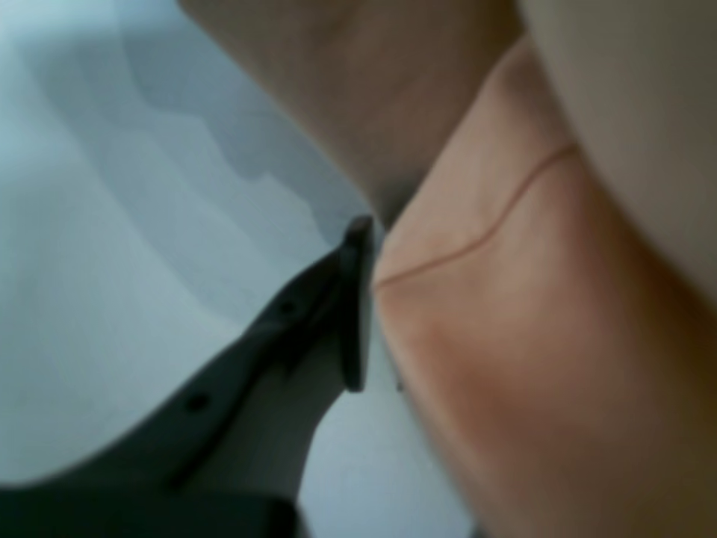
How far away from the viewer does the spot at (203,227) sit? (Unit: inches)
5.3 inches.
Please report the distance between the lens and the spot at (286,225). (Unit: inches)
5.0 inches.
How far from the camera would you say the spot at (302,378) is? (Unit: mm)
79 millimeters.
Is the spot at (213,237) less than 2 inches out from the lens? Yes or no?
No.
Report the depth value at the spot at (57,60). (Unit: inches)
5.3 inches.
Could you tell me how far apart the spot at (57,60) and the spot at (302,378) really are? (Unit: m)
0.133 meters.
